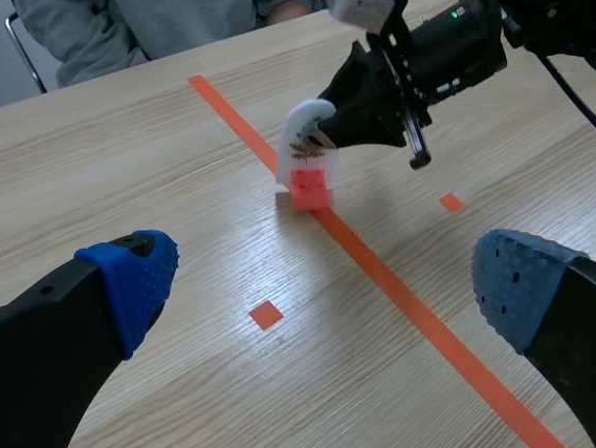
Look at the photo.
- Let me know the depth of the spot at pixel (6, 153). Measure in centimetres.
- 41.1 centimetres
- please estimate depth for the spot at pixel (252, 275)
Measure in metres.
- 0.338 metres
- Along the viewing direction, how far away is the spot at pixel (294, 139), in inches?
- 13.5 inches
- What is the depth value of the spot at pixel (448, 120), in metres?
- 0.472 metres
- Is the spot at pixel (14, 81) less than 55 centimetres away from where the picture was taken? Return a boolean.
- false
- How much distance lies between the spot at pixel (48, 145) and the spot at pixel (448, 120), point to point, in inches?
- 17.1 inches
